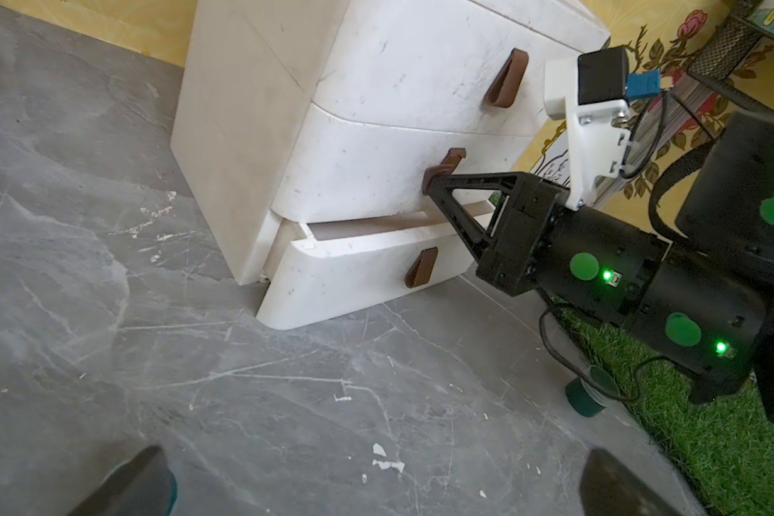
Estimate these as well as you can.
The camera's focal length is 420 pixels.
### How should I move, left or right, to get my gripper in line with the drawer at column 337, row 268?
left

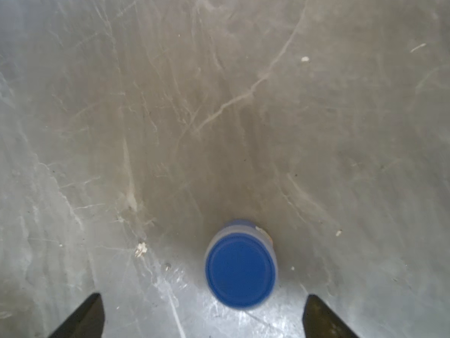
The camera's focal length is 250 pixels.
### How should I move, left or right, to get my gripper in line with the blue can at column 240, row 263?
right

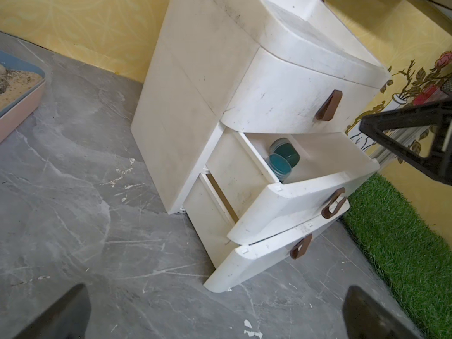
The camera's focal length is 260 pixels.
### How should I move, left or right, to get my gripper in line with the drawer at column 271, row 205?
right

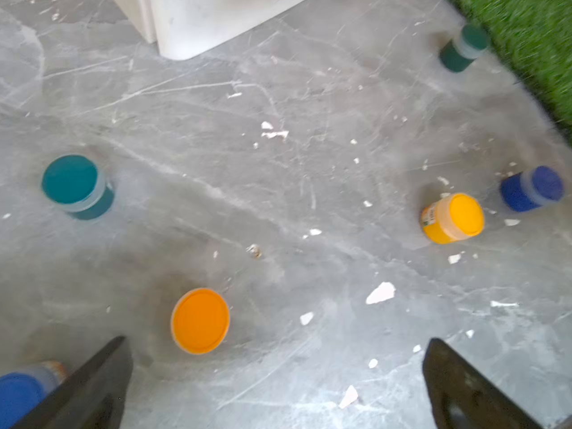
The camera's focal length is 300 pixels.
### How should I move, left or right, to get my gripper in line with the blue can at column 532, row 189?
right

